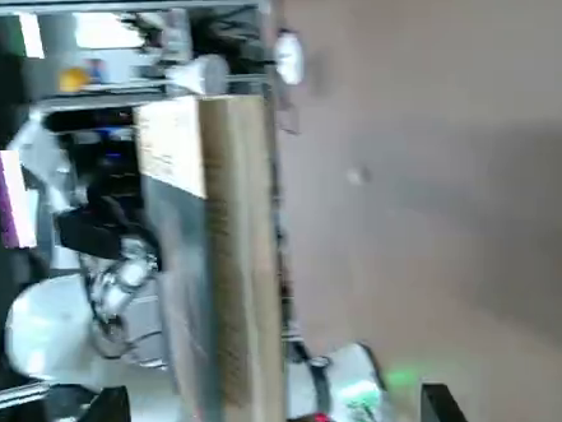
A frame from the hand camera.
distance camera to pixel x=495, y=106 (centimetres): 61.1
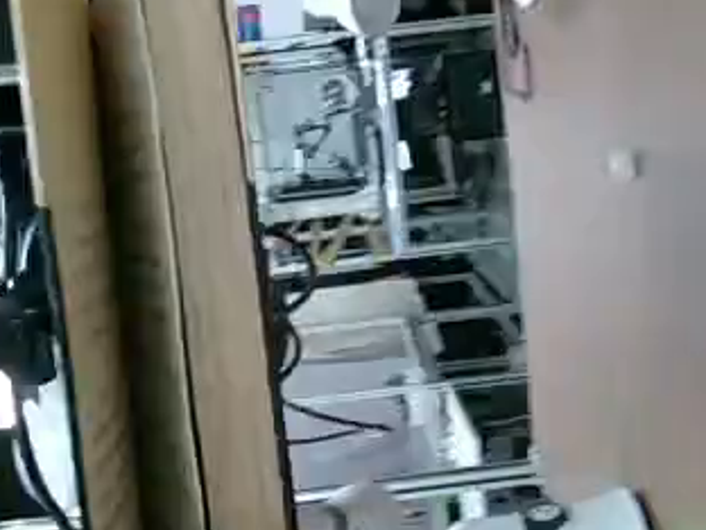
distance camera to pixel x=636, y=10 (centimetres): 91.1
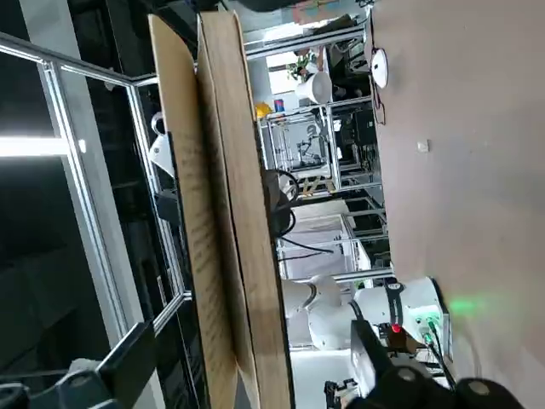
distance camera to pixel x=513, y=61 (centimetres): 48.7
